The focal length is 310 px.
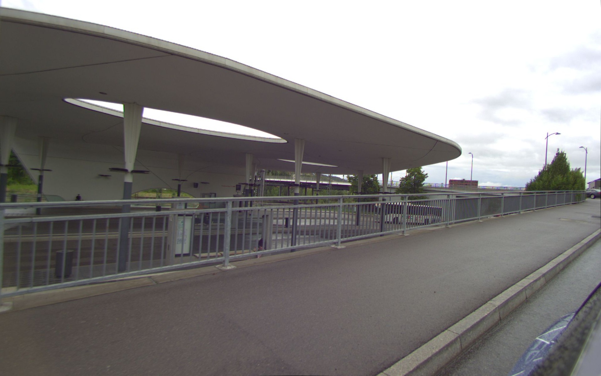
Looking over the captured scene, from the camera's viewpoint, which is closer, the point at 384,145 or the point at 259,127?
the point at 259,127

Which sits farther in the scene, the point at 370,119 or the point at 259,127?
the point at 259,127

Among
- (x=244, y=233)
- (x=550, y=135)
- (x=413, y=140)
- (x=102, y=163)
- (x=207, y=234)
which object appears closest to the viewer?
(x=413, y=140)

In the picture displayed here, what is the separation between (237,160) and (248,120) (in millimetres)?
23175

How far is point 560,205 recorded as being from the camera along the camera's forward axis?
19.2 m

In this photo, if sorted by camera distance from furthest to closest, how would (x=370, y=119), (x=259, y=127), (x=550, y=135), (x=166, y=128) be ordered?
(x=550, y=135), (x=166, y=128), (x=259, y=127), (x=370, y=119)

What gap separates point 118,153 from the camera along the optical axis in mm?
38698

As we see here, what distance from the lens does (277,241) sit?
2319 centimetres

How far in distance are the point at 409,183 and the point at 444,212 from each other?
181 ft

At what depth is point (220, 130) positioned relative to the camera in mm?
24204

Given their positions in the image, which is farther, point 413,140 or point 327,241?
point 327,241

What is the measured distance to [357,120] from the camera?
1561 cm

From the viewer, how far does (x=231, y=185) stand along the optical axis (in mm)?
50295

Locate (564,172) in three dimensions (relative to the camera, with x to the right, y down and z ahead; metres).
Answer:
(21.25, -0.88, 24.64)

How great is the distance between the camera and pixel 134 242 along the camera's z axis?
745 inches

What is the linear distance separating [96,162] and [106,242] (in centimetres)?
2440

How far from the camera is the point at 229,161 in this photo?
39.5 metres

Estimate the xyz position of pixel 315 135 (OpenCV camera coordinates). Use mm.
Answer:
(1098, -2680, 17669)

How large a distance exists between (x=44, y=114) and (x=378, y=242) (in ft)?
79.6

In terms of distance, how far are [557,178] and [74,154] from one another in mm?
48342

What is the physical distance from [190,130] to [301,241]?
1152 centimetres

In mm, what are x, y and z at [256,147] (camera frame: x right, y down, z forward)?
(-3435, -3072, 26537)

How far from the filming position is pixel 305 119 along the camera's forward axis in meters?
14.9
